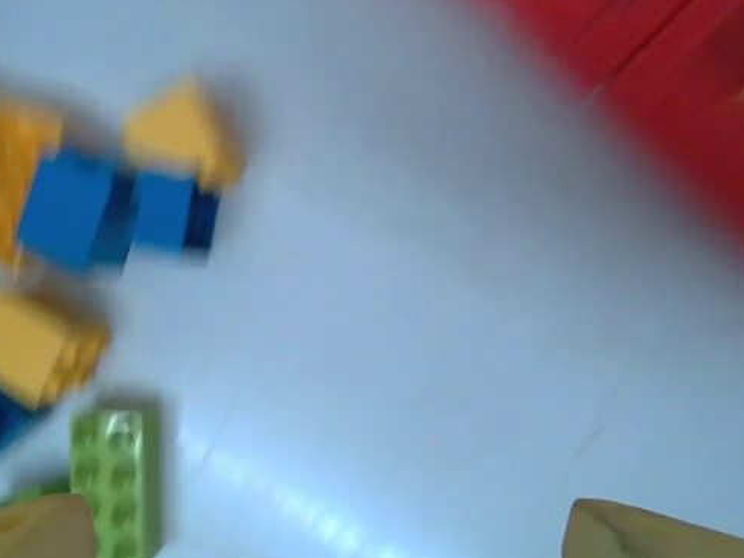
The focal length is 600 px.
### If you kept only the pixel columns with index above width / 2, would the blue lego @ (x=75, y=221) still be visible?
No.

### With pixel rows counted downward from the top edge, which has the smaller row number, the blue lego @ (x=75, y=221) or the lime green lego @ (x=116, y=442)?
The blue lego.

